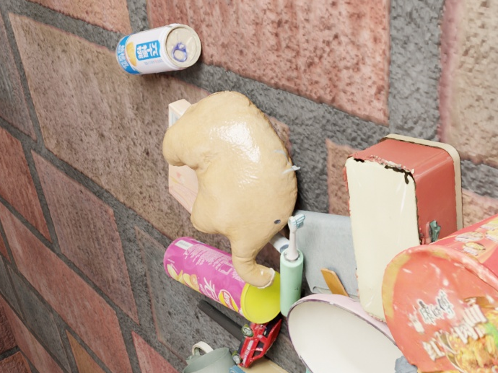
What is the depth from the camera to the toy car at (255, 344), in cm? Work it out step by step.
Edges: (279, 314), (243, 367)
True size across the view ≈ 9.0 cm
Size in the image = √((279 - 243)² + (367 - 314)²) = 64 px
Focal length ≈ 660 px
Depth = focal length · true size / size in the image = 660 · 9.0 / 64 = 92.8 cm
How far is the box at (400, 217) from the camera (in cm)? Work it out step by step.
Edges: (363, 150), (383, 319)
True size across the view ≈ 15.3 cm
Size in the image = √((383 - 363)² + (319 - 150)²) = 170 px
Depth = focal length · true size / size in the image = 660 · 15.3 / 170 = 59.4 cm
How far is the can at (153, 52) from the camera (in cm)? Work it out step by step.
Edges: (117, 60), (200, 41)
True size across the view ≈ 10.7 cm
Size in the image = √((200 - 117)² + (60 - 41)²) = 85 px
Depth = focal length · true size / size in the image = 660 · 10.7 / 85 = 83.1 cm
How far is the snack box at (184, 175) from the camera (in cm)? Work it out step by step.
Edges: (184, 99), (184, 207)
True size across the view ≈ 14.7 cm
Size in the image = 207 - 99 = 108 px
Depth = focal length · true size / size in the image = 660 · 14.7 / 108 = 89.8 cm
